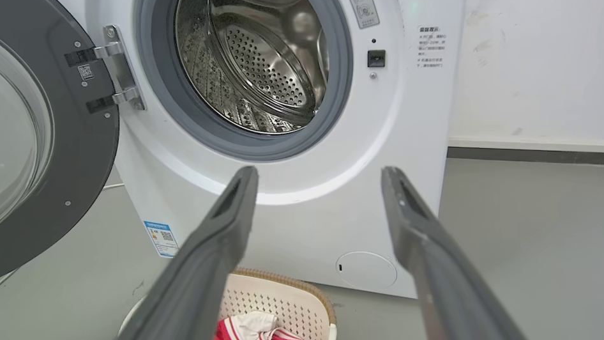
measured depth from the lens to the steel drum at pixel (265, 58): 84.0 centimeters
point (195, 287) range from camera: 7.4 centimeters
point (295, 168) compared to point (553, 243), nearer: point (295, 168)
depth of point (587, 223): 74.4 centimeters
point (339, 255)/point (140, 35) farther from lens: point (339, 255)
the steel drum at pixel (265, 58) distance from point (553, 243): 83.9 centimeters
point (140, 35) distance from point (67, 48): 9.9 centimeters
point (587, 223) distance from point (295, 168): 75.4 centimeters
